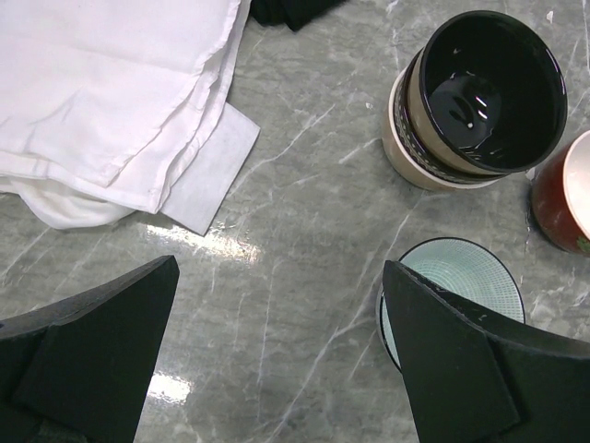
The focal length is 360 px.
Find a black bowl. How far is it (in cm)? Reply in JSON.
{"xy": [492, 85], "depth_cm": 27.6}
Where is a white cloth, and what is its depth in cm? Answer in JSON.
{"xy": [97, 73], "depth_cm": 27.8}
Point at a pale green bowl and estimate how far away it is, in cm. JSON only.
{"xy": [459, 265], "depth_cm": 28.3}
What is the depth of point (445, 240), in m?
0.264
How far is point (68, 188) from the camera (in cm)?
26.4
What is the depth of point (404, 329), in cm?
12.1
